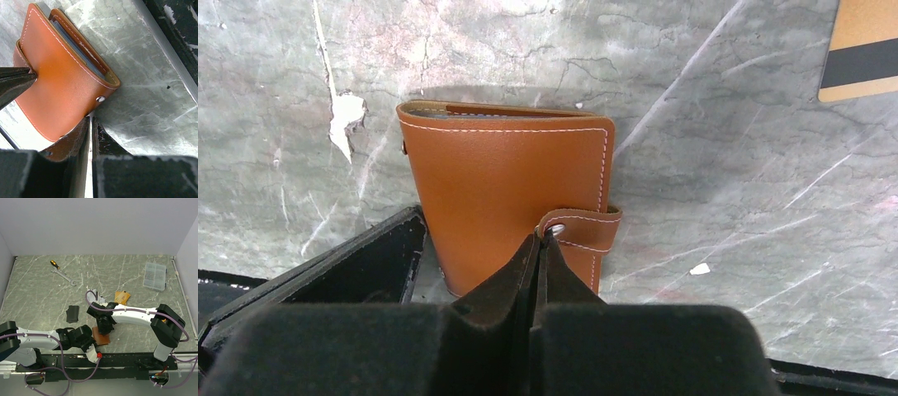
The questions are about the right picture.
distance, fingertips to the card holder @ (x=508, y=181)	3 centimeters
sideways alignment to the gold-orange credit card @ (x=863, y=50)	10 centimeters right
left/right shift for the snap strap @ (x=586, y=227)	2 centimeters right
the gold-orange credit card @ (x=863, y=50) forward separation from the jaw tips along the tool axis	3 centimeters
